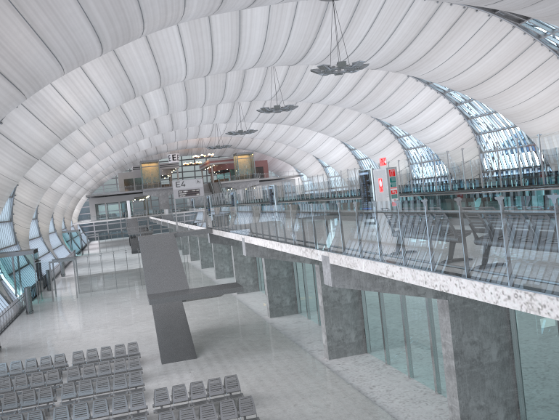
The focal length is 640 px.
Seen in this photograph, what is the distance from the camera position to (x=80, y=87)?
43.0m

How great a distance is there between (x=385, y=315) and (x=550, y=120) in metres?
39.4

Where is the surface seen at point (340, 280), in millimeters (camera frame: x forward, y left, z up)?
(14126, -1332, -1548)

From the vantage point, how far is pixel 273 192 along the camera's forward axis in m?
34.0

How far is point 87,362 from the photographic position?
27.0m

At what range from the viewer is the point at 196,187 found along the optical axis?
3330 centimetres

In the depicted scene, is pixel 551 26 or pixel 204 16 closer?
pixel 204 16

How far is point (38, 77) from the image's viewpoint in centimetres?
2866

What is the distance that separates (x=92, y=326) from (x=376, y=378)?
2079cm

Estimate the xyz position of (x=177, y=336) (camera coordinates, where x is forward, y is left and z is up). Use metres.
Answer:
(28.47, 4.42, -5.47)

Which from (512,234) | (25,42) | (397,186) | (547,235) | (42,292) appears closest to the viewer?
(547,235)

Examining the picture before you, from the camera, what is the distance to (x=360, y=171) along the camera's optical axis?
21.0 m

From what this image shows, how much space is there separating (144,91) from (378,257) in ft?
132

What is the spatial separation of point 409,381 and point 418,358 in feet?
2.90

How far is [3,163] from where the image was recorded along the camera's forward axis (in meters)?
43.6

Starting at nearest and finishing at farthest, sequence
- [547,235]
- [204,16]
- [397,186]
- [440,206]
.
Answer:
[547,235] < [440,206] < [397,186] < [204,16]

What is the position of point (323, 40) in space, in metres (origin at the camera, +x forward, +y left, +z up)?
(47.94, -3.31, 12.76)

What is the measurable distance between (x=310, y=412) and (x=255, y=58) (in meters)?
35.1

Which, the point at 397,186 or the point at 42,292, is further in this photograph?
the point at 42,292

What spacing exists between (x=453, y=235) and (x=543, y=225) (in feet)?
6.42

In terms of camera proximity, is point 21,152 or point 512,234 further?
point 21,152

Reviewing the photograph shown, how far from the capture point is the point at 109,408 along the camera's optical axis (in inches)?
842

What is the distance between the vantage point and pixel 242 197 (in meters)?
57.6
